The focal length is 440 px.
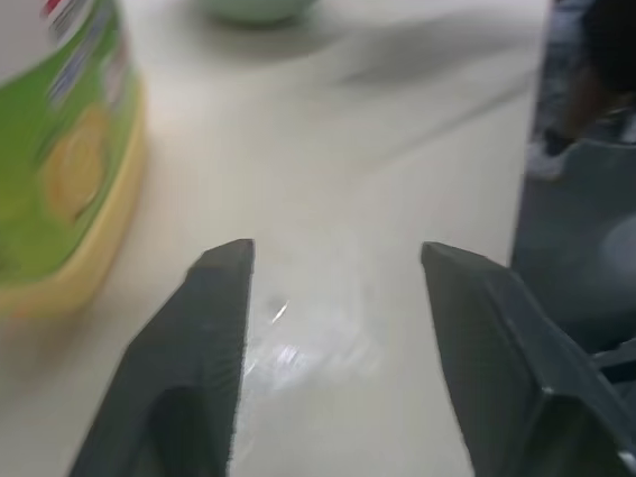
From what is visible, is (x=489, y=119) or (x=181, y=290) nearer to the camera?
(x=181, y=290)

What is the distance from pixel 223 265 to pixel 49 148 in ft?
0.328

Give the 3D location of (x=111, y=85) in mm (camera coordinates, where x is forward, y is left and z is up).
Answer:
(185, 88, 65)

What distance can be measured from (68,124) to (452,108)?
0.243m

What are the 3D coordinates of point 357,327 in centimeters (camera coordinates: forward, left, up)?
(20.6, -1.8, -4.1)

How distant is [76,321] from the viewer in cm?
19.7

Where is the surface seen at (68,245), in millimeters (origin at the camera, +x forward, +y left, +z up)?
(166, 95, -3)

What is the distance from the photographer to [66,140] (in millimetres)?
152

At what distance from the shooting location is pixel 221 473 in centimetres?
7.3

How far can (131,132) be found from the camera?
21.3cm

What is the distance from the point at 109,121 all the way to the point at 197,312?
0.486 feet

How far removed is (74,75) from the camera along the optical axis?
150 millimetres

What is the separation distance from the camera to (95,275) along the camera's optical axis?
187mm

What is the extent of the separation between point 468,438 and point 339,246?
0.160m

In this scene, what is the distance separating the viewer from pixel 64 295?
0.570ft

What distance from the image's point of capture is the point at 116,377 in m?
0.064

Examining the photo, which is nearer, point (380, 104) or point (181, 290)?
point (181, 290)

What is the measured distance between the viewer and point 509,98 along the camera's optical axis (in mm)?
316

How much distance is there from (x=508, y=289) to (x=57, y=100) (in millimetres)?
146

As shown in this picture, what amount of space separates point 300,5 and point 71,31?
0.817 ft
